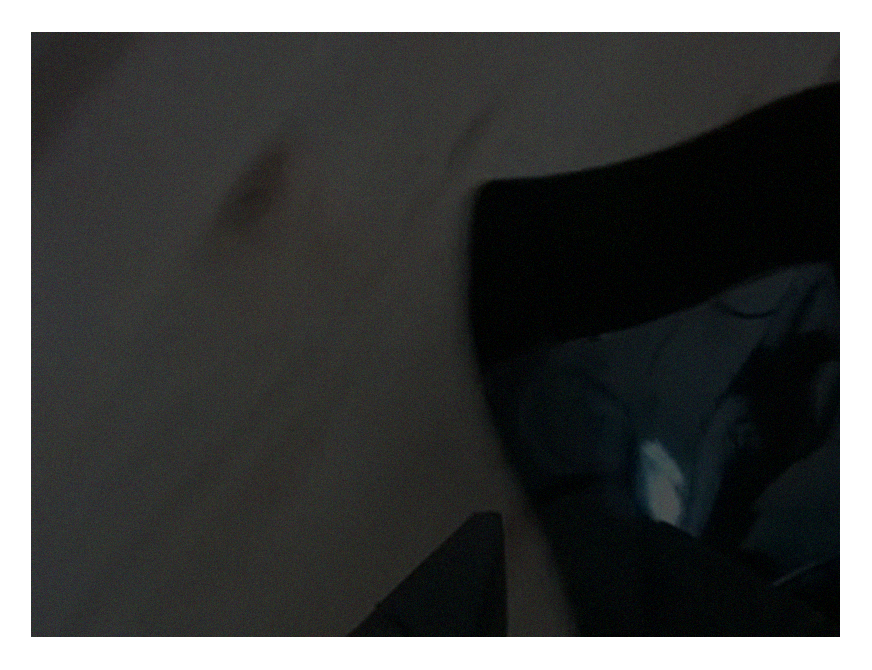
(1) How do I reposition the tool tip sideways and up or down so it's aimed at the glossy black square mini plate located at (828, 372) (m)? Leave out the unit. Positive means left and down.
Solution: [-0.044, -0.018]
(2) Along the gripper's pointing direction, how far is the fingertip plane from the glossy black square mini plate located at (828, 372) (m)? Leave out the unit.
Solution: 0.030
